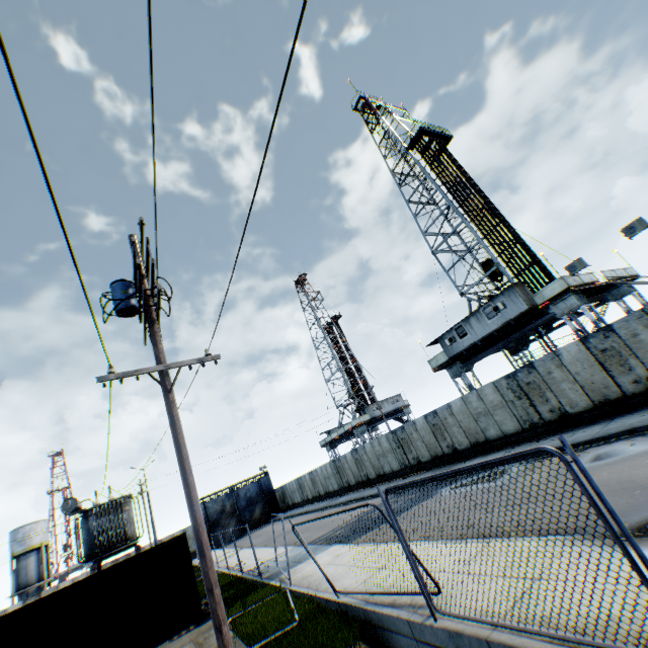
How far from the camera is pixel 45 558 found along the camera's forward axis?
44.2 m

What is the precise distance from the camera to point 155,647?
11273 millimetres

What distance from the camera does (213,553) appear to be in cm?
3462

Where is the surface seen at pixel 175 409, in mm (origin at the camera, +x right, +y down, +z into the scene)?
(-2988, 1724, 6527)

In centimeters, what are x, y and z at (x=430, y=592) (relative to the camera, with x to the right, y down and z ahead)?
(204, 513, 618)

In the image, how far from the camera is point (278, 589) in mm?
11445

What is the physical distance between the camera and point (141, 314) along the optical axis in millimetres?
8117

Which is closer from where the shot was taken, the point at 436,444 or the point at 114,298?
the point at 114,298

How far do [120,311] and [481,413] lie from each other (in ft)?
62.3

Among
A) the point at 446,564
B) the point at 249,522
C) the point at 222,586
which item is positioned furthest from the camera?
the point at 249,522

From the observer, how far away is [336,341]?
5966 centimetres

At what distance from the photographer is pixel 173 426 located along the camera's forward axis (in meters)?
6.35

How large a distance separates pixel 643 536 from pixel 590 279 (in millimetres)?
20527

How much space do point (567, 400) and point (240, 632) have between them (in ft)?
52.5

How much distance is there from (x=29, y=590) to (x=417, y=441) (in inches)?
2176

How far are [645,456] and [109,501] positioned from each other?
26064 mm

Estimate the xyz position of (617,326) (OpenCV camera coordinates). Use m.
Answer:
(12.16, 0.11, 13.45)

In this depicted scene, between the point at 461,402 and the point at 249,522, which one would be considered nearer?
the point at 461,402

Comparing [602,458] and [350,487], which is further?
[350,487]

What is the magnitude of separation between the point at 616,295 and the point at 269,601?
29560 millimetres

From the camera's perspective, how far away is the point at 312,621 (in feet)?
25.6

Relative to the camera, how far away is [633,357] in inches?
518

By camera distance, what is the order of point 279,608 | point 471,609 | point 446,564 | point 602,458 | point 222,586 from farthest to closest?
1. point 222,586
2. point 602,458
3. point 279,608
4. point 446,564
5. point 471,609
